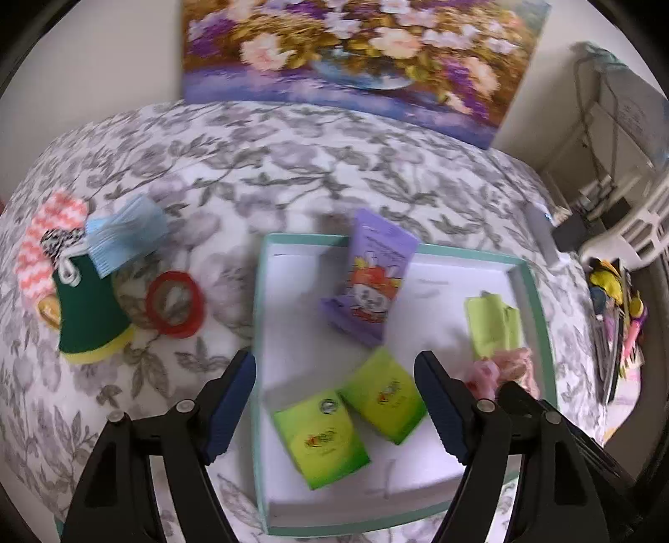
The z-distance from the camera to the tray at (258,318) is 6.8 inches.
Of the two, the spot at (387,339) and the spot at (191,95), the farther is the spot at (191,95).
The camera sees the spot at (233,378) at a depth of 3.4 inches.
